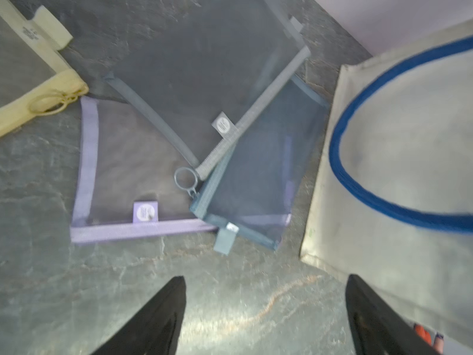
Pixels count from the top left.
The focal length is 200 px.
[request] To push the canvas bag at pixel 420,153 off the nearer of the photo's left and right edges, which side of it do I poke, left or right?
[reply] left
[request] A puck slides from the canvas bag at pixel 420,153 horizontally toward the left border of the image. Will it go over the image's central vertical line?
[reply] yes
